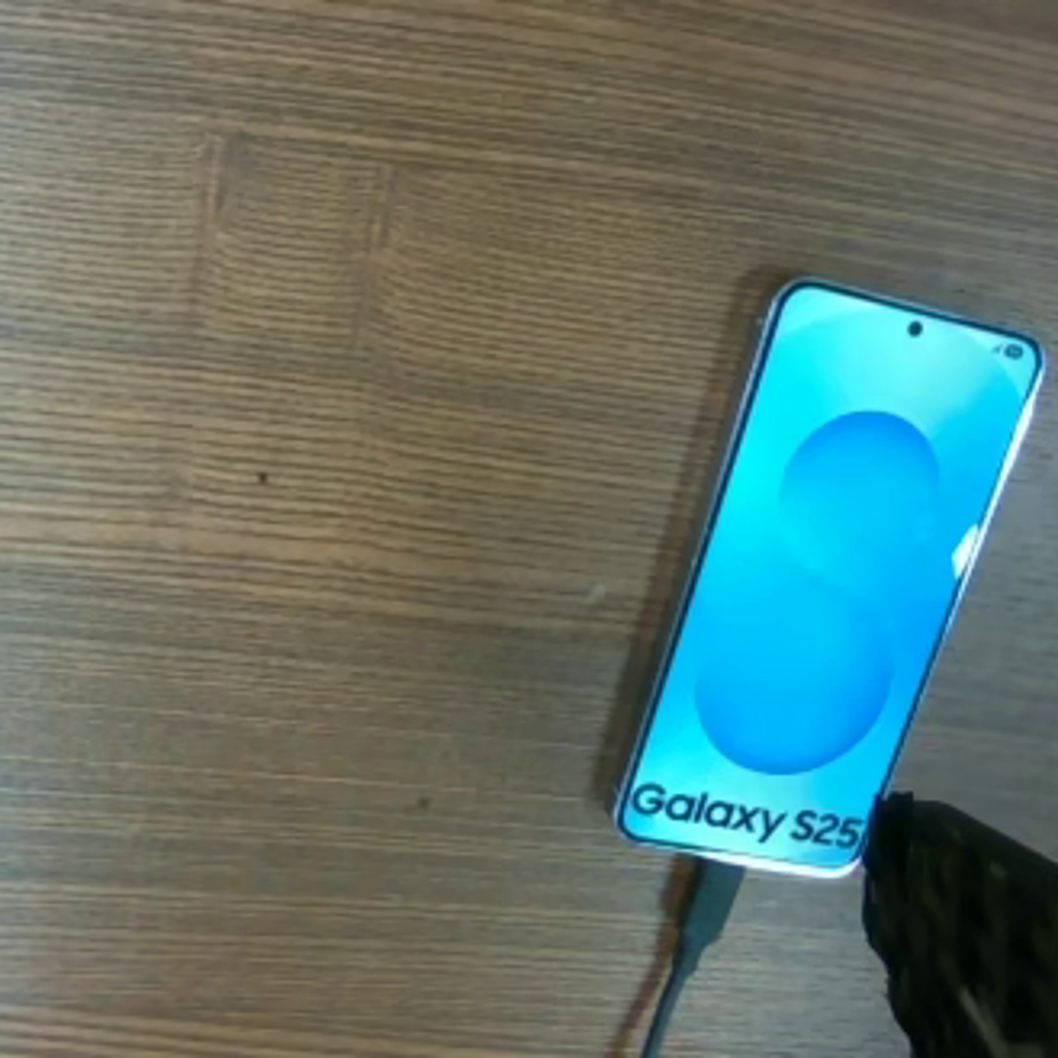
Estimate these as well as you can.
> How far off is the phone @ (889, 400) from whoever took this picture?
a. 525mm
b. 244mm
b.
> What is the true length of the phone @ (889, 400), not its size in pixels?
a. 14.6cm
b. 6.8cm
a.
